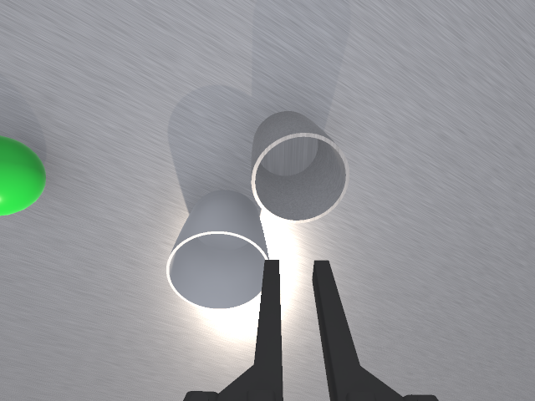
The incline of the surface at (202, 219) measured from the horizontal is 87°.
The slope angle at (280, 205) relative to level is 89°.
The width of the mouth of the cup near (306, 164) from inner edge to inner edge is 5.1 cm.
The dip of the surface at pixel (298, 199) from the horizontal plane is 89°.
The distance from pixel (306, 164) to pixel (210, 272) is 11.4 cm.
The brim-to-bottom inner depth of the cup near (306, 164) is 6.3 cm.
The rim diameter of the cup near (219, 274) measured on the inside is 6.4 cm.
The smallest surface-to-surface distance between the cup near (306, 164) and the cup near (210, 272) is 2.1 cm.
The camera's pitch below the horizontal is 62°.
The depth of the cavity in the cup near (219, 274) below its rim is 6.1 cm.
